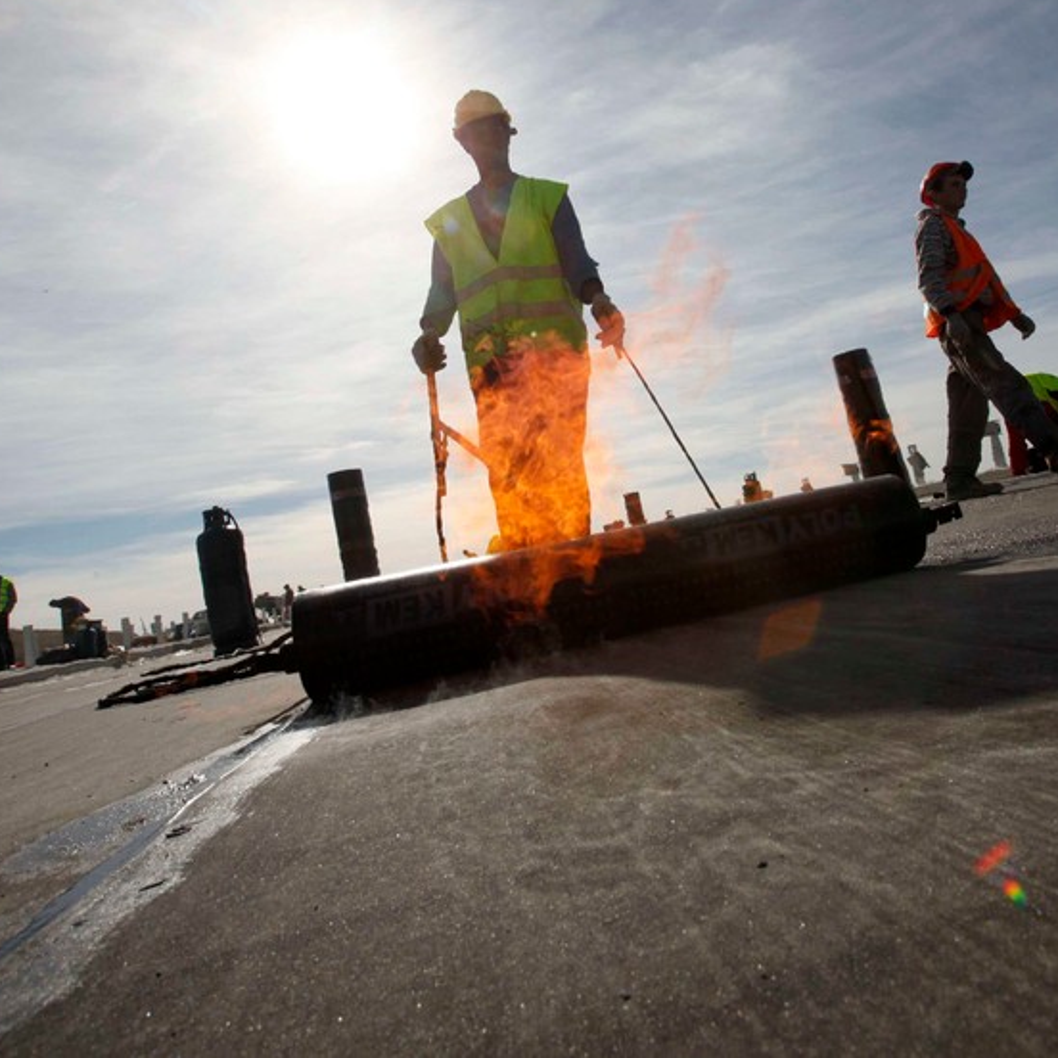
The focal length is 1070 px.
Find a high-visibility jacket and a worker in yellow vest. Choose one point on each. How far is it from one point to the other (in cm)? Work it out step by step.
High-visibility jacket: at (510, 275), depth ≈ 446.7 cm
Worker in yellow vest: at (518, 328), depth ≈ 444.1 cm
Difference across the image ≈ 23.0 cm
Depth difference = 446.7 - 444.1 = 2.6 cm
Total distance = √(difference across the image² + depth difference²) = √(23.0² + 2.6²) = 23.1 cm
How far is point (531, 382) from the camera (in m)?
4.429
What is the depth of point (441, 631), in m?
2.764
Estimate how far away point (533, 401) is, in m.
4.423
